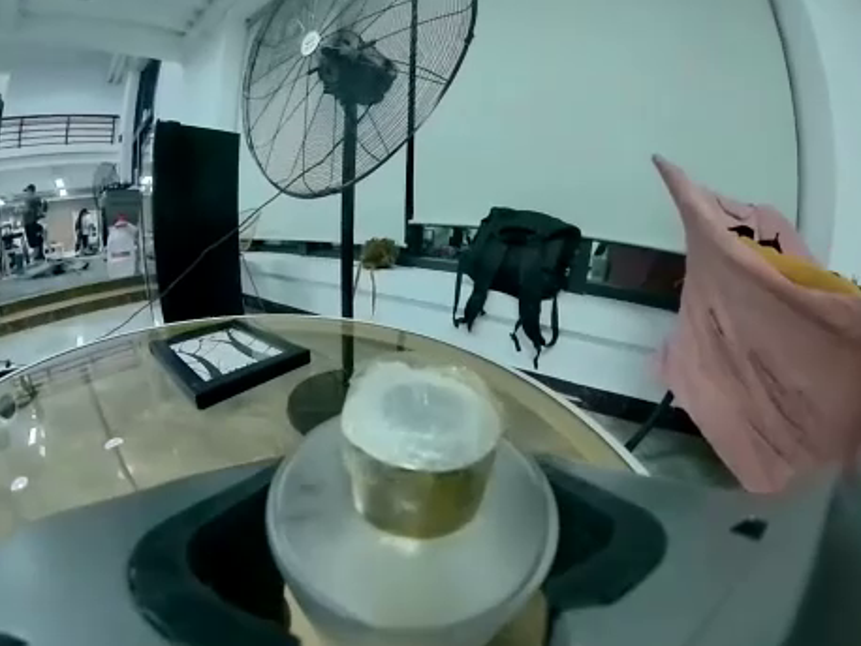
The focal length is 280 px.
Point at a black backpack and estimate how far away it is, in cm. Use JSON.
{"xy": [510, 254], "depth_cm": 100.1}
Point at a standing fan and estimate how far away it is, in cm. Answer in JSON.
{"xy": [360, 66], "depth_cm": 60.4}
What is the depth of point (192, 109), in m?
2.058
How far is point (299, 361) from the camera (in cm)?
25.6
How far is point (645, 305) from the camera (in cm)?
103.2
